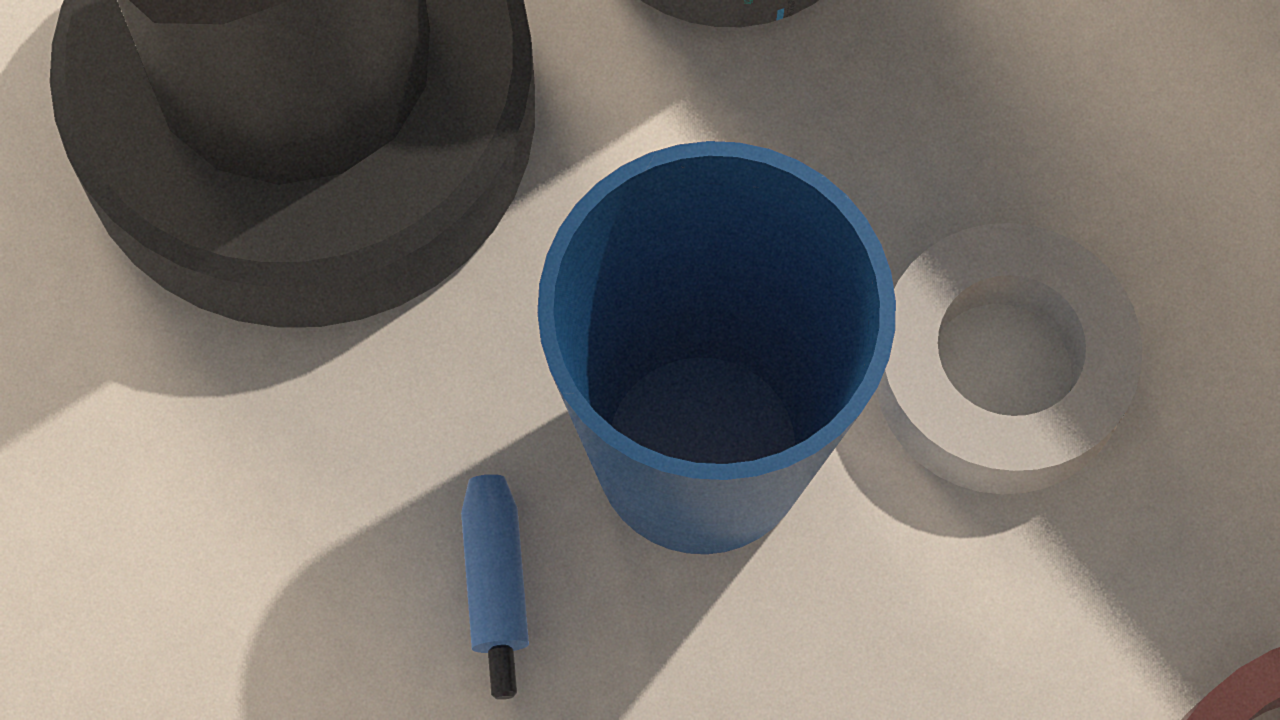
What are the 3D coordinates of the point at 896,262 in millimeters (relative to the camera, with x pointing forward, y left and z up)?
(606, -58, 22)

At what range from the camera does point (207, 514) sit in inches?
23.11

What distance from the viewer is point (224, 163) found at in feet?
1.869

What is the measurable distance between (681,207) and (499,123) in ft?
0.218

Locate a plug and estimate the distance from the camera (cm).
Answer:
[494,578], 57.0 cm

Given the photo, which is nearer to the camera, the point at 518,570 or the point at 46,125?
the point at 518,570

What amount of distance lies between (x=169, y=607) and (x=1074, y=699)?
0.195 metres

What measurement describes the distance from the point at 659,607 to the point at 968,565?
68mm

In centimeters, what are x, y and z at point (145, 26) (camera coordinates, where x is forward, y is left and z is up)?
(51.7, 9.5, 6.4)

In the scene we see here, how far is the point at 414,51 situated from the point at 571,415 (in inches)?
3.77

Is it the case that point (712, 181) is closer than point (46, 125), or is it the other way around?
point (712, 181)

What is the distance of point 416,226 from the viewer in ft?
1.875

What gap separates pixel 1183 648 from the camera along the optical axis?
579 mm

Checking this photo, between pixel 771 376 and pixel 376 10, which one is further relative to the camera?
pixel 771 376

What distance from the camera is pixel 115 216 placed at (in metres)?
0.574

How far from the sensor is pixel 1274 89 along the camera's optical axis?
620 mm

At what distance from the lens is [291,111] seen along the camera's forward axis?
0.540 m

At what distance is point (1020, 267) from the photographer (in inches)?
23.07
